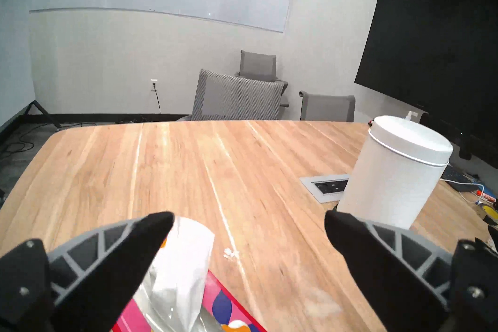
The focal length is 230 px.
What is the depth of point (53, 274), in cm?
5.4
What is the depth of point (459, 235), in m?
0.560
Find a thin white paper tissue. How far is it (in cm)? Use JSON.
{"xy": [180, 264], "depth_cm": 22.4}
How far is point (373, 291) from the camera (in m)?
0.073
